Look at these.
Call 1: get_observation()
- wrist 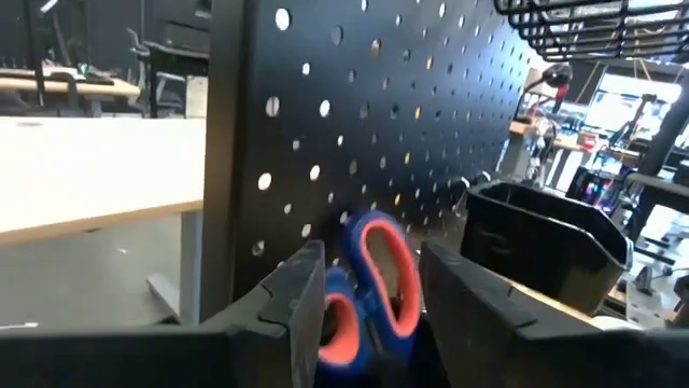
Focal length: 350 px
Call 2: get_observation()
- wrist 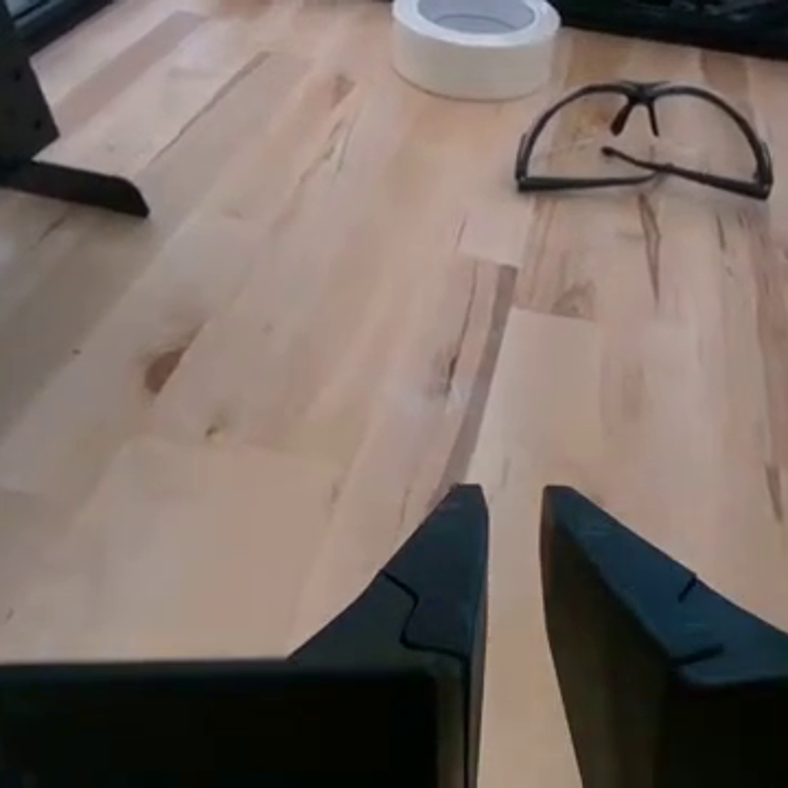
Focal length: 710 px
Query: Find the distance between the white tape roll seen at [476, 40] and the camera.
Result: About 45.5 cm.
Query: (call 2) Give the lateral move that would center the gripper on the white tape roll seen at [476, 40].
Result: Left: 0.5 cm.
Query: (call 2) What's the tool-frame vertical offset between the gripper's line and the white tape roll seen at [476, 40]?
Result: Up: 11.9 cm.
